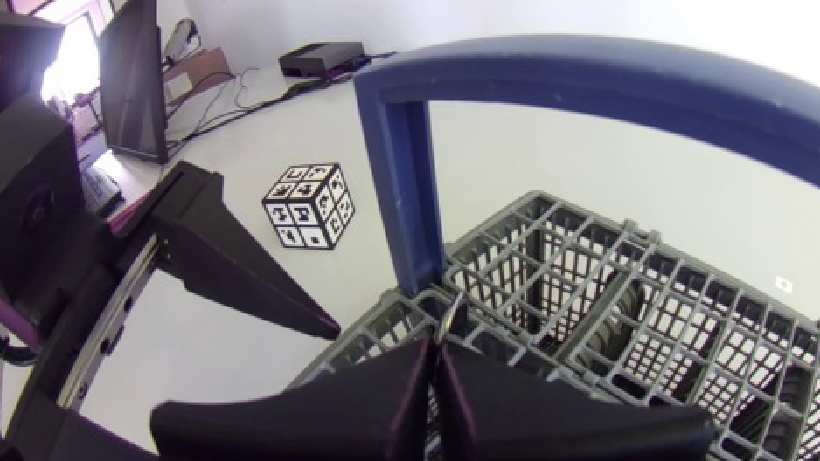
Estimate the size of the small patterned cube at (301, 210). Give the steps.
Physical size ≈ 8.1 cm
Endpoints: (271, 221), (349, 194)
Apparent size = √((349 − 271)² + (221 − 194)²) = 83 px
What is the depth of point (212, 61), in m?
1.64
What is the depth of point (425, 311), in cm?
13.4
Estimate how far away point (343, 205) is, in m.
0.38
